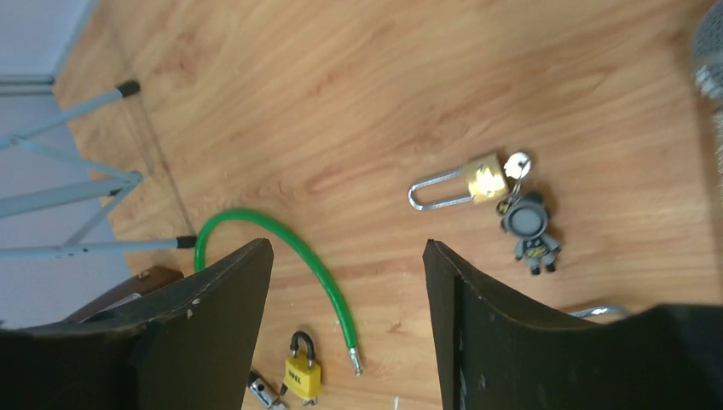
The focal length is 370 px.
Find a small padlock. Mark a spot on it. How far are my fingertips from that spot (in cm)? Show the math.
Where the fingertips would meet: at (343, 247), depth ≈ 14.9 cm
Small padlock: at (302, 375), depth ≈ 42.2 cm
Ahead = object depth − fingertip depth = 42.2 − 14.9 = 27.3 cm
Right of the fingertips ≈ -5.9 cm
Down from the fingertips ≈ 18.1 cm
Distance = √(ahead² + right² + down²) = √(27.3² + (-5.9)² + 18.1²) = 33.3 cm
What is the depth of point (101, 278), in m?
0.721
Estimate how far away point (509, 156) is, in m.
0.250
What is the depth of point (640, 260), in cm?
22.2
